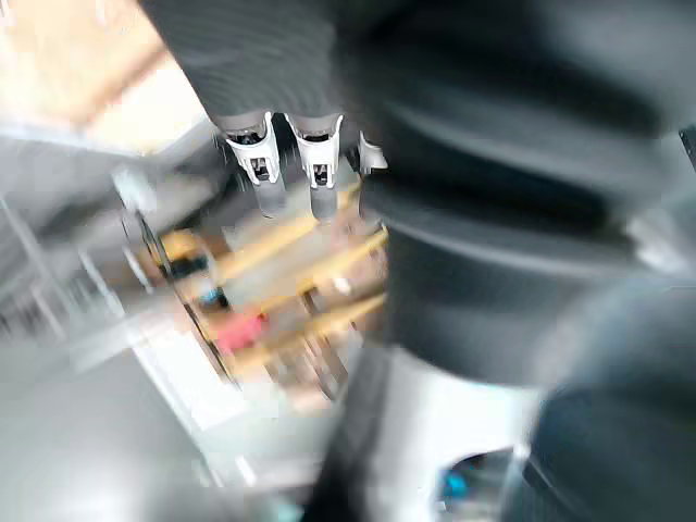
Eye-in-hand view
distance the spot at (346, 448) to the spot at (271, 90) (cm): 13.4
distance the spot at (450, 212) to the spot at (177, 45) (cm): 6.9
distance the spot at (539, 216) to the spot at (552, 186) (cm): 0.8
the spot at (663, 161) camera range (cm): 7.2
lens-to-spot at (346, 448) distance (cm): 13.9
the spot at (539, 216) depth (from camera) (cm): 7.9
